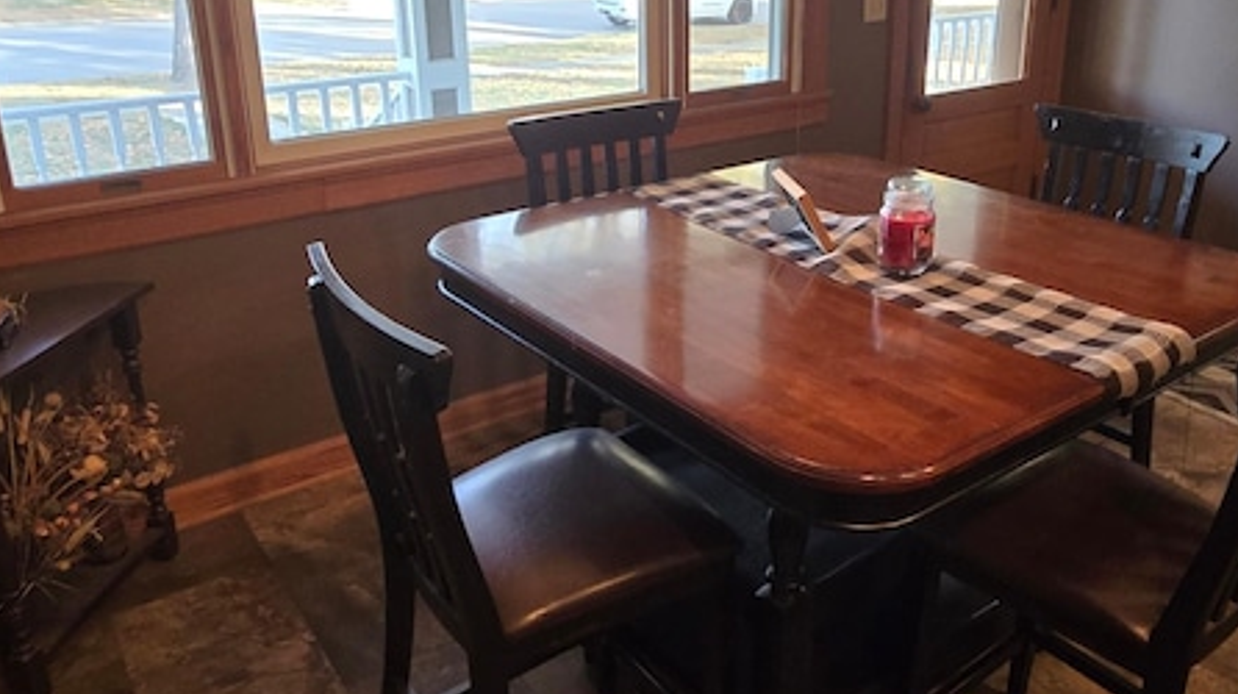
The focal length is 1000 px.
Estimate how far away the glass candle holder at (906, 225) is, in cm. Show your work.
Endpoints: (908, 172), (904, 278)
Actual span ≈ 19.9 cm
Span in pixels = √((908 - 904)² + (278 - 172)²) = 106 px
Distance = focal length · actual span / span in pixels = 1000 · 19.9 / 106 = 187.7 cm
